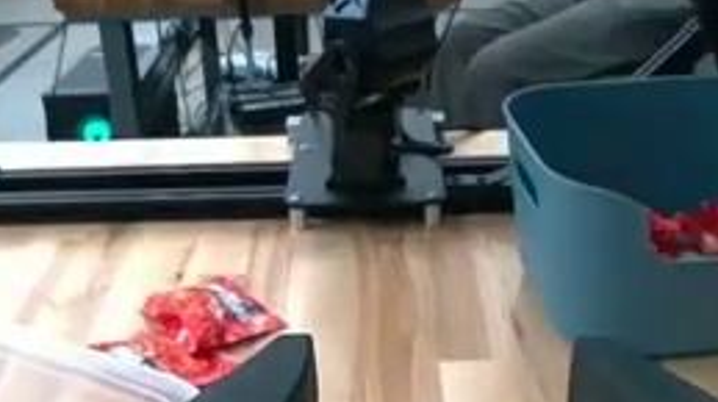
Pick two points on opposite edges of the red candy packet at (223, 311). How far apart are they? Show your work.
Actual size ≈ 7.1 cm
Endpoints: (155, 330), (260, 302)
Size in pixels = √((260 - 155)² + (330 - 302)²) = 109 px
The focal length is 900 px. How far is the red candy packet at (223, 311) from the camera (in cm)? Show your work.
Depth = focal length · actual size / size in pixels = 900 · 7.1 / 109 = 58.6 cm
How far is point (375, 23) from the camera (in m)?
0.636
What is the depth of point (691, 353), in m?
0.540
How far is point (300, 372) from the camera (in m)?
0.092
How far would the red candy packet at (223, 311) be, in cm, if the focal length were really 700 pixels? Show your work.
Depth = focal length · actual size / size in pixels = 700 · 7.1 / 109 = 45.6 cm
